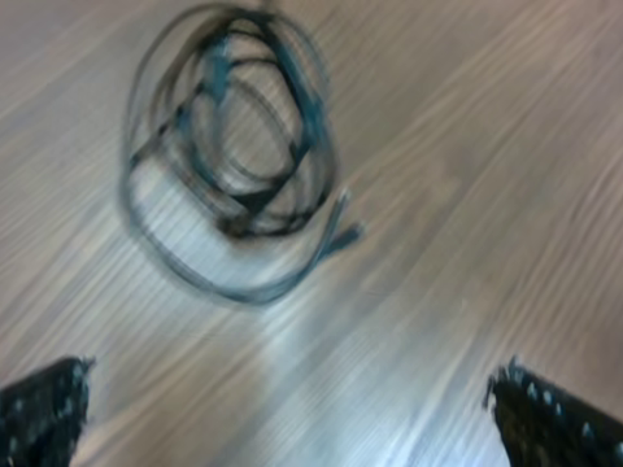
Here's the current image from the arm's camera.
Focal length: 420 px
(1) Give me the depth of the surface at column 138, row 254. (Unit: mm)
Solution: The surface at column 138, row 254 lies at roughly 309mm from the camera.
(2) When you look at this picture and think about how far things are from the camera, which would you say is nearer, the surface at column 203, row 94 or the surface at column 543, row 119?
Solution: From the camera's viewpoint, the closer of the surface at column 203, row 94 and the surface at column 543, row 119 is the surface at column 203, row 94.
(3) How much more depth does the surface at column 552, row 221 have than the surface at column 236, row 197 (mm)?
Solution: The depth gap between the surface at column 236, row 197 and the farther surface at column 552, row 221 is 56mm.
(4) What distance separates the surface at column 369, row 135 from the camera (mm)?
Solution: Along the camera's viewing axis, the surface at column 369, row 135 is 365mm out.
